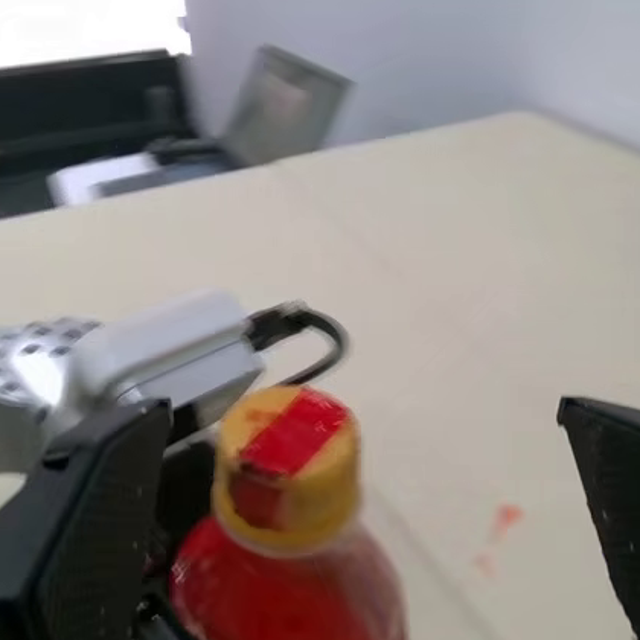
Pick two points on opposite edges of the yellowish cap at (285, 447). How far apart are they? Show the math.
Physical size ≈ 3.0 cm
Edges: (285, 387), (285, 550)
Size in pixels = 550 − 387 = 163 px
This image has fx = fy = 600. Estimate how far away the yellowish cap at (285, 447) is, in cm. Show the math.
Depth = focal length × physical size ÷ size in pixels = 600 × 3.0 ÷ 163 = 11.0 cm
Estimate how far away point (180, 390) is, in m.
0.164
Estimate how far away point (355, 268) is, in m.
0.537
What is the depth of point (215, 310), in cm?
17.3
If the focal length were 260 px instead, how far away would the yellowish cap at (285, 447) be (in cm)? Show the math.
Depth = focal length × physical size ÷ size in pixels = 260 × 3.0 ÷ 163 = 4.8 cm
